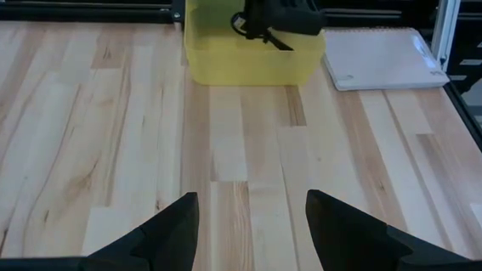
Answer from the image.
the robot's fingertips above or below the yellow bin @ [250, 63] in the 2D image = below
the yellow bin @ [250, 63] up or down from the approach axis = up
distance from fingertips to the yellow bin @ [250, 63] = 29.0 centimetres
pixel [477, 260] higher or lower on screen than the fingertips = lower
